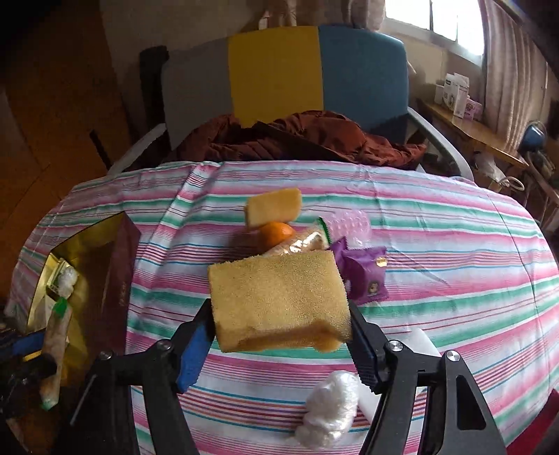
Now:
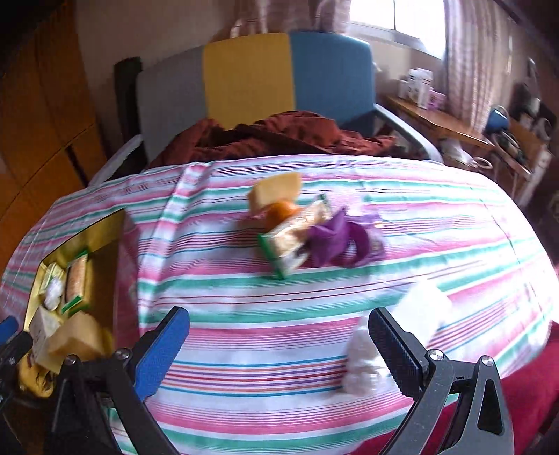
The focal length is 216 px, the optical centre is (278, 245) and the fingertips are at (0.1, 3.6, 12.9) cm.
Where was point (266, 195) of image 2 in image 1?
[259, 213]
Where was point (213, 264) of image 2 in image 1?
[199, 281]
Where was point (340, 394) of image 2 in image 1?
[292, 438]
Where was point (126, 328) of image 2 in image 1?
[114, 334]
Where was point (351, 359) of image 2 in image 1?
[310, 413]
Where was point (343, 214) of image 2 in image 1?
[342, 244]
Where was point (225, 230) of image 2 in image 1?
[218, 245]
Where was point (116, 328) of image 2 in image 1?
[102, 334]
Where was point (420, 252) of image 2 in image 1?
[427, 295]
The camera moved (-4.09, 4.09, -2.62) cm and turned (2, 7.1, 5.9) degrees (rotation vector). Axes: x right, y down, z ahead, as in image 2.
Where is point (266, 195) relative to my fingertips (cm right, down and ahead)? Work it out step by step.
Match in image 1: (259, 213)
Lens distortion: small
Corrected for the turn = (259, 213) rotated by (-2, -7.1, -5.9) degrees = (229, 224)
Disparity in x = 229 − 266 = -37 px
Pixels from centre = 229 − 278 = -49 px
Depth = (focal length × move right − pixels from centre × move ahead) / disparity = (216 × (-4.09) − (-49) × (-2.62)) / (-37) = (-883.44 − 128.38) / (-37) = -1011.82 / (-37) = 27.3 cm
Right of the camera ≈ -1.6 cm
Down from the camera ≈ -6.5 cm
From the fingertips = (right, down, depth) − fingertips = (-1.6, -6.5, 27.3) − (0.1, 3.6, 12.9) = (-1.7, -10.1, 14.4) cm
If I closed now, would that point be between the fingertips? no
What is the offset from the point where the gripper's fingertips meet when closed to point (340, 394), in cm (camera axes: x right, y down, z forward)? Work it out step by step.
Match in image 1: (292, 438)
Lens distortion: too large to triangulate
Depth ≈ 15.8 cm
Right of the camera ≈ 5.7 cm
Down from the camera ≈ 13.7 cm
From the fingertips = (right, down, depth) − fingertips = (5.7, 13.7, 15.8) − (0.1, 3.6, 12.9) = (5.6, 10.1, 2.9) cm
If I closed now, would that point be between the fingertips? no
